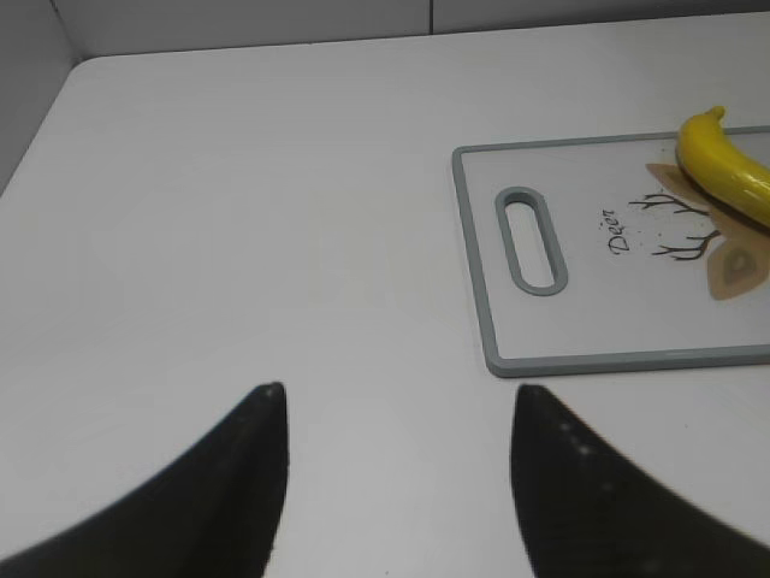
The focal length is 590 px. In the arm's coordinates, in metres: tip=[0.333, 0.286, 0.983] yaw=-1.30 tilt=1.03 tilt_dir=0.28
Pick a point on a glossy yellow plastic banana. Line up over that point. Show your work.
Glossy yellow plastic banana: at (728, 175)
Going straight down, the gripper lands: below the image
Offset right in the image: about 0.245 m
Offset up in the image: about 0.284 m
Image right, in the arm's axes = (cos(yaw), sin(yaw)) = (cos(-1.30), sin(-1.30)) = (0.267, -0.964)
Image up, in the arm's axes = (-sin(yaw), cos(yaw)) = (0.964, 0.267)
Move = offset right * image right + offset up * image up = 0.245 * (0.267, -0.964) + 0.284 * (0.964, 0.267) = (0.339, -0.160) m
New position = tip + move = (0.333, 0.286) + (0.339, -0.160) = (0.672, 0.126) m
Distance to move = sqrt(0.339^2 + (-0.160)^2) = 0.375 m
Already lined up (within 0.02 m)? 0.375 >= 0.02, so no
